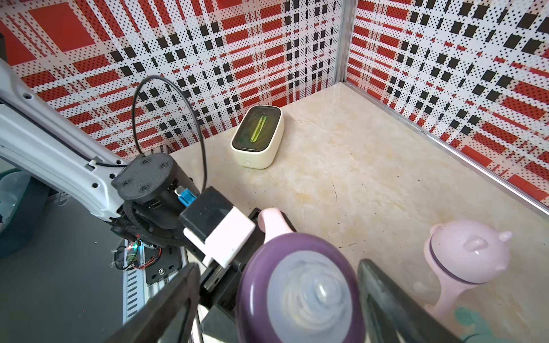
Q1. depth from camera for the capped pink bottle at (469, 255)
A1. Estimated at 22.6 cm.

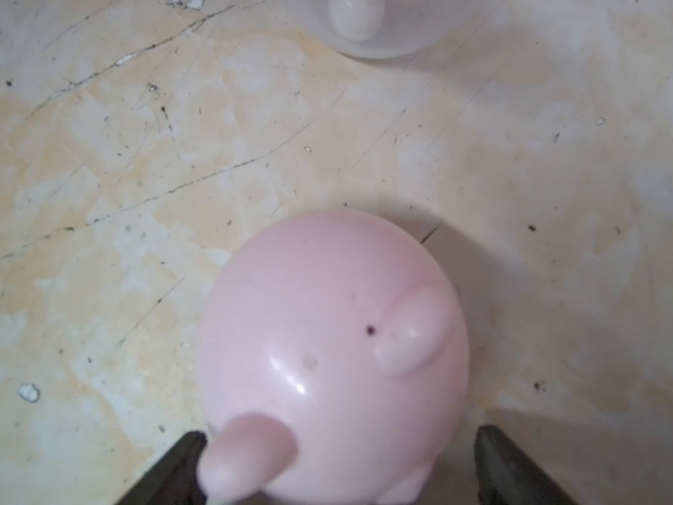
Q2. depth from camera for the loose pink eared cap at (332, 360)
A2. Estimated at 6.5 cm.

